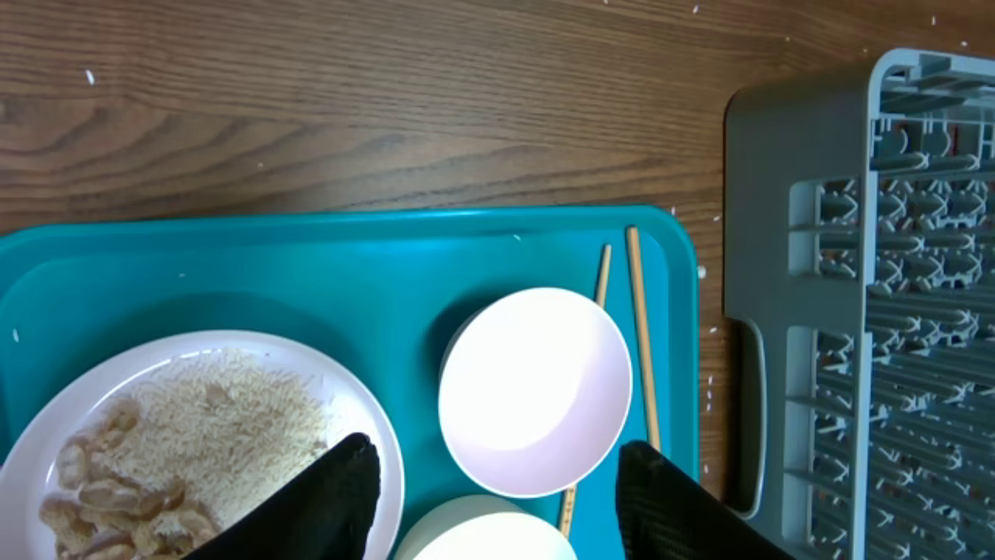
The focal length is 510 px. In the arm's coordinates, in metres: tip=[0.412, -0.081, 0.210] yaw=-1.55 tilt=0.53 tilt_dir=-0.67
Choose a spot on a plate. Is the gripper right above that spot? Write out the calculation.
Plate: pixel (282, 355)
Where the gripper would land: (367, 317)
Offset right in the picture: about -0.046 m
Offset up in the picture: about -0.018 m
Picture right, in the arm's axes = (cos(yaw), sin(yaw)) = (cos(-1.55), sin(-1.55)) = (0.021, -1.000)
Picture up, in the arm's axes = (-sin(yaw), cos(yaw)) = (1.000, 0.021)
Move = offset right * picture right + offset up * picture up = -0.046 * (0.021, -1.000) + (-0.018) * (1.000, 0.021) = (-0.019, 0.046) m
Target = tip + move = (0.412, -0.081) + (-0.019, 0.046) = (0.393, -0.035) m
Distance to move = sqrt((-0.019)^2 + 0.046^2) = 0.050 m
Lined up (within 0.02 m)? 0.050 >= 0.02, so no
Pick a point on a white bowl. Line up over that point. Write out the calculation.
White bowl: pixel (537, 366)
Where the gripper would land: (367, 317)
Offset right in the picture: about 0.106 m
Offset up in the picture: about -0.034 m
Picture right, in the arm's axes = (cos(yaw), sin(yaw)) = (cos(-1.55), sin(-1.55)) = (0.021, -1.000)
Picture up, in the arm's axes = (-sin(yaw), cos(yaw)) = (1.000, 0.021)
Move = offset right * picture right + offset up * picture up = 0.106 * (0.021, -1.000) + (-0.034) * (1.000, 0.021) = (-0.032, -0.107) m
Target = tip + move = (0.412, -0.081) + (-0.032, -0.107) = (0.380, -0.188) m
Distance to move = sqrt((-0.032)^2 + (-0.107)^2) = 0.112 m
Lined up before moving (within 0.02 m)? 0.112 >= 0.02, so no
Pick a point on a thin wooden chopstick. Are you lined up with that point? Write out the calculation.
Thin wooden chopstick: pixel (568, 504)
Where the gripper would land: (367, 317)
Offset right in the picture: about 0.132 m
Offset up in the picture: about -0.133 m
Picture right, in the arm's axes = (cos(yaw), sin(yaw)) = (cos(-1.55), sin(-1.55)) = (0.021, -1.000)
Picture up, in the arm's axes = (-sin(yaw), cos(yaw)) = (1.000, 0.021)
Move = offset right * picture right + offset up * picture up = 0.132 * (0.021, -1.000) + (-0.133) * (1.000, 0.021) = (-0.130, -0.135) m
Target = tip + move = (0.412, -0.081) + (-0.130, -0.135) = (0.282, -0.216) m
Distance to move = sqrt((-0.130)^2 + (-0.135)^2) = 0.187 m
Lined up (within 0.02 m)? 0.187 >= 0.02, so no
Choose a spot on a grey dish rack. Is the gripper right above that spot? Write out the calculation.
Grey dish rack: pixel (862, 142)
Where the gripper would land: (367, 317)
Offset right in the picture: about 0.266 m
Offset up in the picture: about 0.105 m
Picture right, in the arm's axes = (cos(yaw), sin(yaw)) = (cos(-1.55), sin(-1.55)) = (0.021, -1.000)
Picture up, in the arm's axes = (-sin(yaw), cos(yaw)) = (1.000, 0.021)
Move = offset right * picture right + offset up * picture up = 0.266 * (0.021, -1.000) + 0.105 * (1.000, 0.021) = (0.111, -0.264) m
Target = tip + move = (0.412, -0.081) + (0.111, -0.264) = (0.523, -0.345) m
Distance to move = sqrt(0.111^2 + (-0.264)^2) = 0.286 m
Lined up (within 0.02 m)? 0.286 >= 0.02, so no
